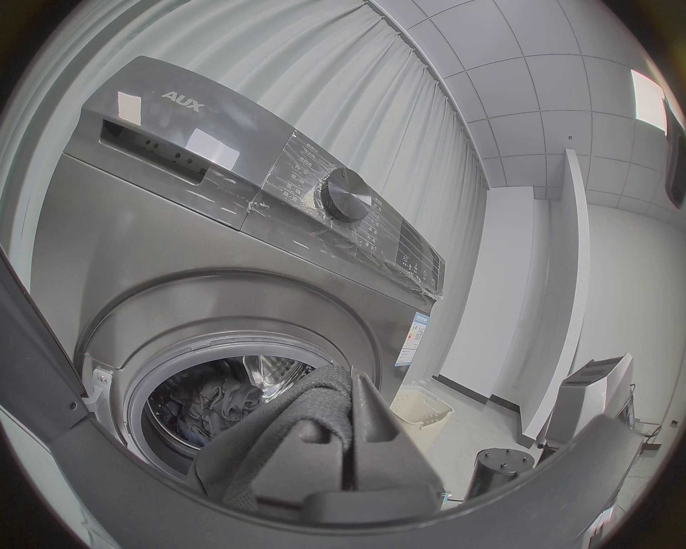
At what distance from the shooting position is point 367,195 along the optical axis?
0.209 metres

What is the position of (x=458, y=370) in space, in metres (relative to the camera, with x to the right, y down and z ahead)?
(1.405, 1.184, 1.859)

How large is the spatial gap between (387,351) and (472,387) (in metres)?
2.313

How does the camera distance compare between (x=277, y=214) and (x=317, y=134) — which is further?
(x=317, y=134)

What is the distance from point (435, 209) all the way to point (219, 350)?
157.1 centimetres

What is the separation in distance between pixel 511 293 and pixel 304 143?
2.578 metres

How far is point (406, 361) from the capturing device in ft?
1.157

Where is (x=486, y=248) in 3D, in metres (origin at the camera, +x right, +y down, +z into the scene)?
(1.916, -0.331, 2.090)

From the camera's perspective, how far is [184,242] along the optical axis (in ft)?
0.405

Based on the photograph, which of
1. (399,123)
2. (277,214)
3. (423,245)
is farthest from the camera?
(399,123)

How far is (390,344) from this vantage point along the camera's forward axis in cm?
30.4

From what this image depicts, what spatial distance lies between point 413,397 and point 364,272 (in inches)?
38.70

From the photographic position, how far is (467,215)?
178.0cm

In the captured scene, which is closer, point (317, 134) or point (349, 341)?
point (349, 341)

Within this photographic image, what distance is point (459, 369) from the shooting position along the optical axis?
6.112ft

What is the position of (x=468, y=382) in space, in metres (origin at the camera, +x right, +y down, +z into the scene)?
(1.483, 1.293, 1.720)

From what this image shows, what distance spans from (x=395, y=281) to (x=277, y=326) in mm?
179

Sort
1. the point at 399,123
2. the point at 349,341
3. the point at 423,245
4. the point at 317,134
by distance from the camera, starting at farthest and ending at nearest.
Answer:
1. the point at 399,123
2. the point at 317,134
3. the point at 423,245
4. the point at 349,341

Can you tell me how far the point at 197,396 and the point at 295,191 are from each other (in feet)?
1.500

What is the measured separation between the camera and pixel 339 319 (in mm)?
239

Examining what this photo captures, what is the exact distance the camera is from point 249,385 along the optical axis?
39.2 cm

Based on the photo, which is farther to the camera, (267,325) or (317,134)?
(317,134)

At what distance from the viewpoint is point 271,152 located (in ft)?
0.483
